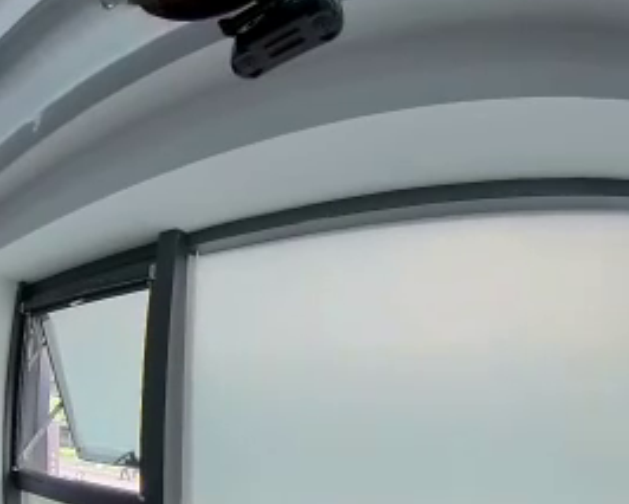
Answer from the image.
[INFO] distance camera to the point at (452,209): 94.4cm
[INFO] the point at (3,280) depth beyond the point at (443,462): 51.6cm
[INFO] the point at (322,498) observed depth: 75.5cm
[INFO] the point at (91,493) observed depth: 83.8cm
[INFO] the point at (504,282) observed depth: 86.7cm
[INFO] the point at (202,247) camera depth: 111.8cm
